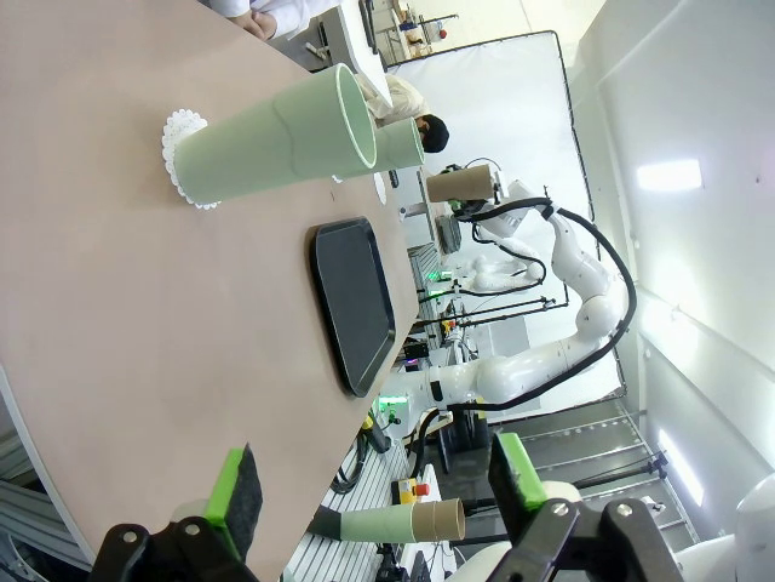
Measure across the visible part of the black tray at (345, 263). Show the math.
Physical span: about 27.8 cm
Opposite edges: (336, 223), (373, 380)
Span in the image = sqrt((373 - 336)^2 + (380 - 223)^2) = 161 px
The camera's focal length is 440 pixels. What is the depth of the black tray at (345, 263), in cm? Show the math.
Depth = focal length * physical span / span in the image = 440 * 27.8 / 161 = 76.0 cm
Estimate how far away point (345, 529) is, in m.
0.790
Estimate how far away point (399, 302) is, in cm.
113.9
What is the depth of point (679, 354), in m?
3.179
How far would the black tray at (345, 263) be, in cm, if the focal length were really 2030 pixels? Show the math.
Depth = focal length * physical span / span in the image = 2030 * 27.8 / 161 = 350.5 cm
